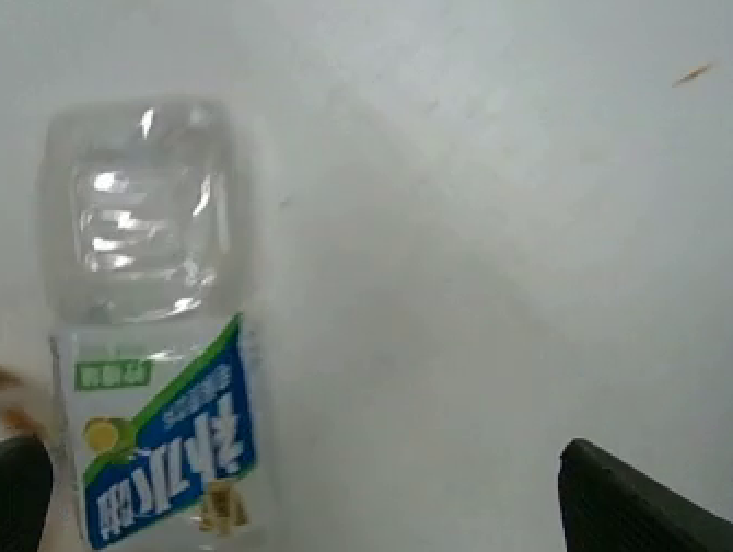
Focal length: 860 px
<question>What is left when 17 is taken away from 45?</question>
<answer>Twenty-eight</answer>
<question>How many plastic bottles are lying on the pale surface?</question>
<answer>One bottle</answer>
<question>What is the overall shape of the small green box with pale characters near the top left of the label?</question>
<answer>A rectangle</answer>
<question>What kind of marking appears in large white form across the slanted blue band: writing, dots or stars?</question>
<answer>Writing</answer>
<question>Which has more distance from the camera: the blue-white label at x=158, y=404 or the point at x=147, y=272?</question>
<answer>the point at x=147, y=272</answer>
